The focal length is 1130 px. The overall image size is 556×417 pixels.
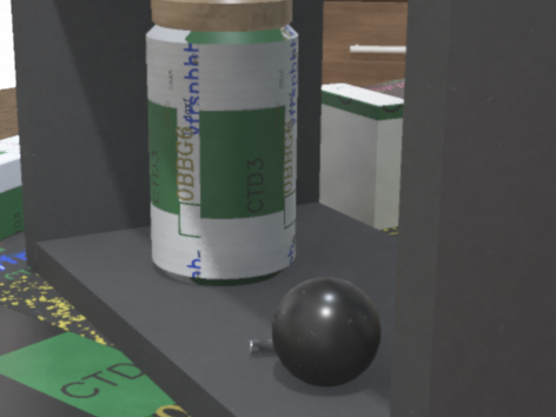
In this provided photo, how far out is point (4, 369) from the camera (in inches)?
19.62

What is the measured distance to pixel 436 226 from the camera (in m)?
0.290

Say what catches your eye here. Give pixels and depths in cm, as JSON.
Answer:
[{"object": "ball", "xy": [326, 331], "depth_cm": 41.8}, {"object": "box", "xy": [361, 153], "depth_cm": 70.8}, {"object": "jar", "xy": [223, 133], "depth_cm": 52.6}]

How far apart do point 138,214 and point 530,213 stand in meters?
0.373

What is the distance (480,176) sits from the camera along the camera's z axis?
29.1cm

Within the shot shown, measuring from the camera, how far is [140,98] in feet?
2.064

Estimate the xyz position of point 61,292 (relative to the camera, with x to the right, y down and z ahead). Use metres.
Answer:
(-0.113, 0.044, 0.588)

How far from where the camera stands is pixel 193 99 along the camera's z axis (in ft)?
1.717

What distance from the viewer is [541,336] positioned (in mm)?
317

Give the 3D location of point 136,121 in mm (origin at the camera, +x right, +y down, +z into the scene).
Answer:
(-79, -48, 631)

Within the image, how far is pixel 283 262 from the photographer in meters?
0.560

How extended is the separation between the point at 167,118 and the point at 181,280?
83 millimetres

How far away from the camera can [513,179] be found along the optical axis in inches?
11.70

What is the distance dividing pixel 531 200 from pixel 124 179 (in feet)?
1.208
